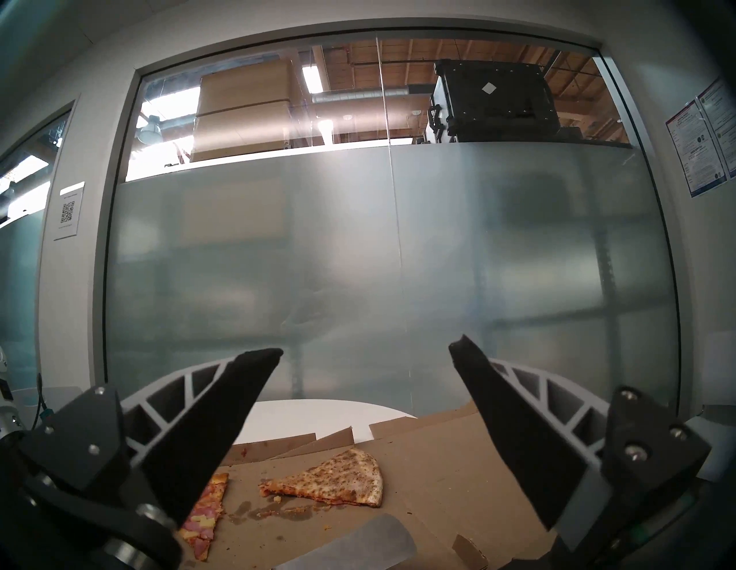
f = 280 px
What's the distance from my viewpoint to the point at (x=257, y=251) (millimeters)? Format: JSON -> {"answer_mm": 1146}
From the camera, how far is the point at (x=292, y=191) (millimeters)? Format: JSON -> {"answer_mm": 1175}
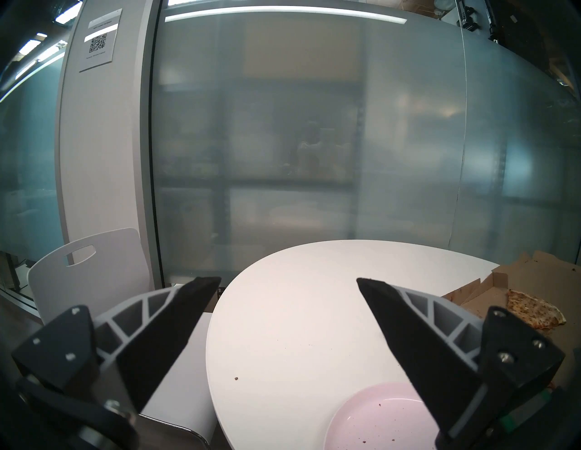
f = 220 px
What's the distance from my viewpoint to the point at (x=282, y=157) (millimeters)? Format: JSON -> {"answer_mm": 909}
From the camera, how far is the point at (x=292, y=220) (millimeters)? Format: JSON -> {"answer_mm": 969}
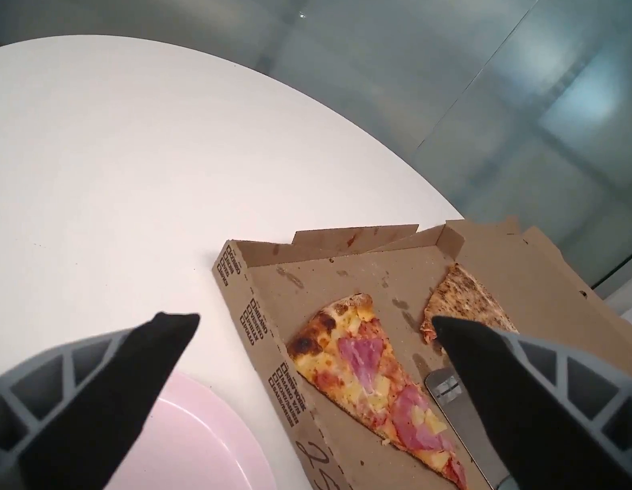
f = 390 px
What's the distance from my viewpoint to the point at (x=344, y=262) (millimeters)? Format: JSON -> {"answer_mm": 477}
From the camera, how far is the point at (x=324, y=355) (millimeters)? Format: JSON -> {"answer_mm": 343}
